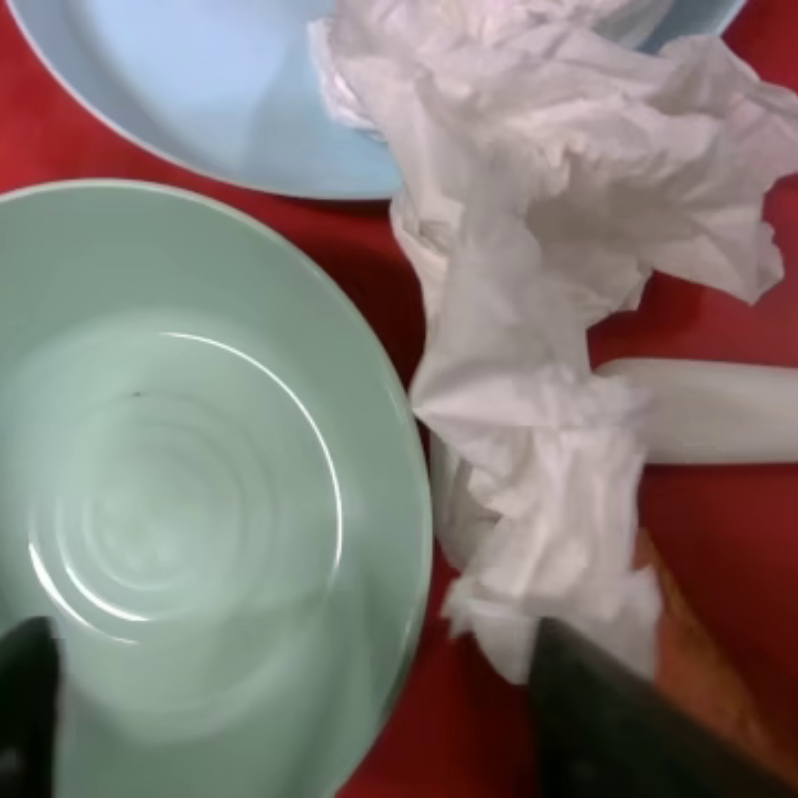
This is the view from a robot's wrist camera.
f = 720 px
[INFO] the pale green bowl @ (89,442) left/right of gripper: Left
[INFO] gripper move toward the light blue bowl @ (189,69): 0.027m to the left, 0.068m up, 0.124m forward
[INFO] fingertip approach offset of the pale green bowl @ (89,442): 0.076m
